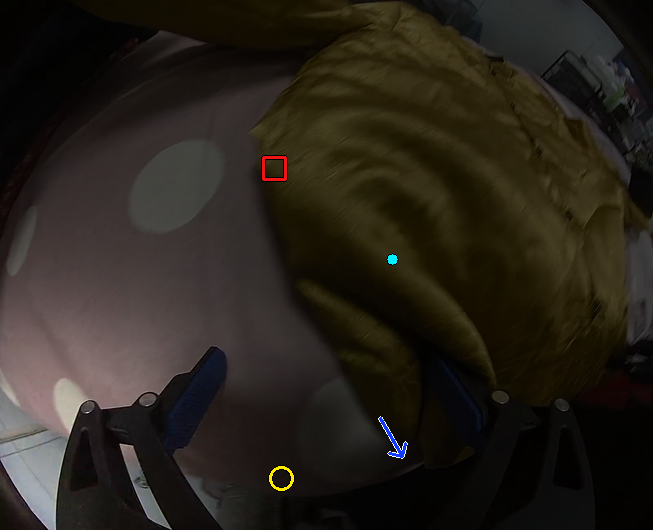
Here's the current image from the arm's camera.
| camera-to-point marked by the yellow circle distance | 11.5 cm |
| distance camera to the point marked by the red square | 10.9 cm |
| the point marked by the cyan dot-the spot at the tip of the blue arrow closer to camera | the point marked by the cyan dot |
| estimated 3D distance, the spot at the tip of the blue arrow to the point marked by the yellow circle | 7.9 cm |
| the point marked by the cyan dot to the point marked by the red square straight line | 6.8 cm |
